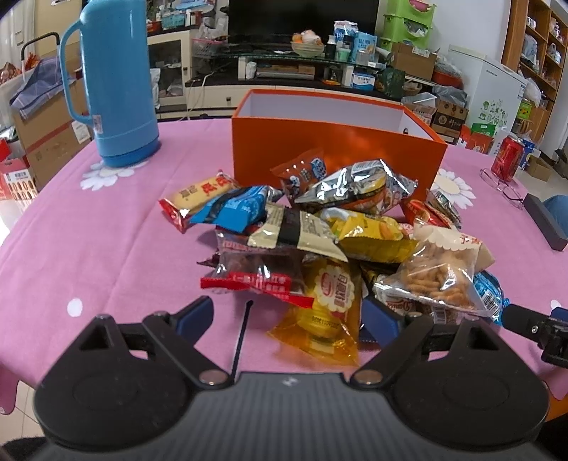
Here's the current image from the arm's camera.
- I want to know how far pixel (222, 83) is from the camera. Answer in millimetres. Return JSON.
- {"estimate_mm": 1375}
- What depth would a depth sensor at the camera report for pixel (245, 122)? Answer in millimetres. Return JSON.
- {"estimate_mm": 287}
- Please tell me the depth of pixel (216, 273) as seen from the camera. Answer in millimetres. Return JSON.
- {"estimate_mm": 175}
- Measure pixel (479, 221) to pixel (222, 83), straight line. Answer in millimetres. Return JSON.
- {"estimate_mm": 1546}
- How far apart, point to point, are pixel (416, 255) and pixel (476, 229)? Answer in millimetres. Return JSON.
- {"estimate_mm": 221}
- Is pixel (416, 255) or pixel (132, 73) the nearer one? Return JSON.
- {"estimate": "pixel (416, 255)"}
- Q: distance between pixel (245, 122) and pixel (132, 73)? Answer in millimetres. Return JSON.
- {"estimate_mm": 241}
- What's the distance to pixel (476, 229) from the camera position? Answer in millimetres. Return JSON.
- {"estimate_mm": 337}
